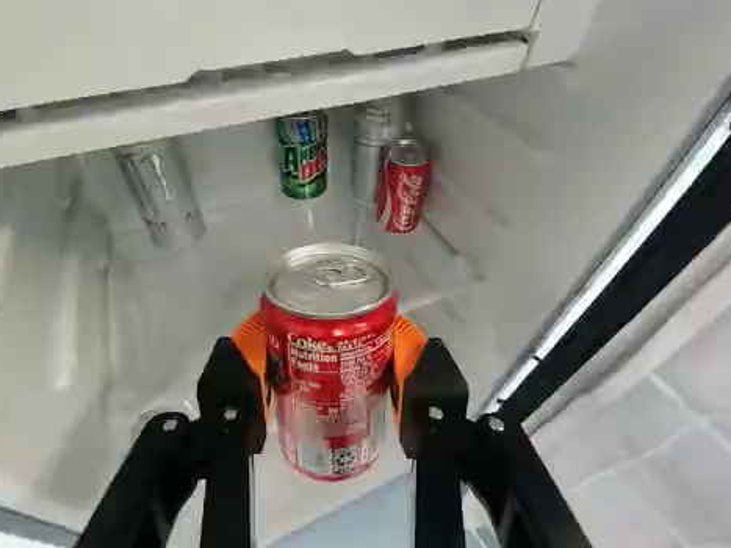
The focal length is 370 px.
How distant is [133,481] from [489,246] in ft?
1.233

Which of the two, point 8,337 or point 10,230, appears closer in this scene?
point 8,337

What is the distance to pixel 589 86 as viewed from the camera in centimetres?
26.7

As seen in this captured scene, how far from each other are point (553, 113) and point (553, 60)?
0.143ft

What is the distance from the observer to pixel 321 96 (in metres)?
0.201

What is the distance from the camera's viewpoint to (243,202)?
0.515m

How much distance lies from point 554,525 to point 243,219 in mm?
506

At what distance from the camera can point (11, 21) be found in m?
0.111

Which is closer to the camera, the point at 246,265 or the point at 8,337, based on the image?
the point at 8,337

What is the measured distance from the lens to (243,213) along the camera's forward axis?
1.720 ft

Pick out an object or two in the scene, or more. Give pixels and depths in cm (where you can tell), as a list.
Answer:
- smaller red can (404,188): 43.6 cm
- silver can (374,141): 43.2 cm
- green can (302,155): 45.7 cm
- red drink can (329,365)

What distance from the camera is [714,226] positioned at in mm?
246

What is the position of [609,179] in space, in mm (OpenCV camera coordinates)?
(173, -67, 278)

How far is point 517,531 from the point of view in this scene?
0.104 meters

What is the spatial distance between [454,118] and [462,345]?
0.289 m

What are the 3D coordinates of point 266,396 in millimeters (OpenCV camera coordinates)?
(-38, 48, 142)

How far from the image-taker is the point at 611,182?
278 millimetres

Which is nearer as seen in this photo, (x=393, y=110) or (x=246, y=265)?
(x=393, y=110)
